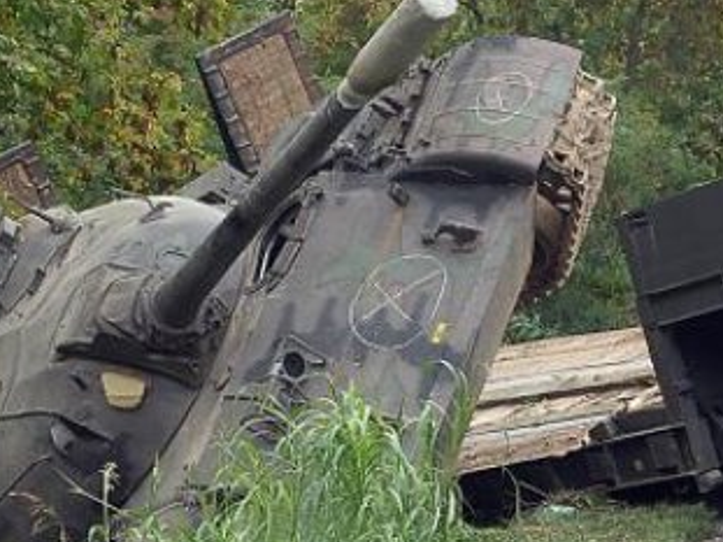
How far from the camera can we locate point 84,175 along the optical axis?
77.3ft

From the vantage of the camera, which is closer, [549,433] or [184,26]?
[549,433]

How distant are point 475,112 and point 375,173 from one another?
23.8 inches

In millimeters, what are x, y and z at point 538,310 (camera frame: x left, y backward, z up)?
(-1871, -30304, -418)

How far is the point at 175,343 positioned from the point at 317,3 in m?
18.9

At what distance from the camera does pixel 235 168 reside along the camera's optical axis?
16.7 metres

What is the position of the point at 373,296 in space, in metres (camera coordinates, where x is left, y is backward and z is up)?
(-0.06, -13.99, -0.12)

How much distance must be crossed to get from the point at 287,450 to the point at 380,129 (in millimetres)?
3209

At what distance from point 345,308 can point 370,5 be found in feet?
60.4

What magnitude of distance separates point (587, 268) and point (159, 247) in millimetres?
15586

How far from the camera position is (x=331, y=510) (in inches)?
468

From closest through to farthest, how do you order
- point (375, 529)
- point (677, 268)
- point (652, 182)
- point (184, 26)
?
point (375, 529) → point (677, 268) → point (184, 26) → point (652, 182)

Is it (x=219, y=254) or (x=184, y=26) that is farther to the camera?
(x=184, y=26)

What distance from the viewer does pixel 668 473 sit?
14588 millimetres

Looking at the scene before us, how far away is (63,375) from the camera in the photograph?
1429 centimetres

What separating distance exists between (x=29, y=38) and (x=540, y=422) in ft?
18.9

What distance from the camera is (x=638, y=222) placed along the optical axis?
14271mm

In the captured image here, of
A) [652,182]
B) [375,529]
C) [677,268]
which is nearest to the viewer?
[375,529]

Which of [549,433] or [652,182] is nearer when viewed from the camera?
[549,433]

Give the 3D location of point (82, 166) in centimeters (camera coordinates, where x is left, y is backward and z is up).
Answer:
(227, -2335, 85)

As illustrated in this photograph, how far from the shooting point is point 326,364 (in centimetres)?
1366

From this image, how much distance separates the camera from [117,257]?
48.7 ft

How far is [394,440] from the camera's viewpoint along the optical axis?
1215 cm
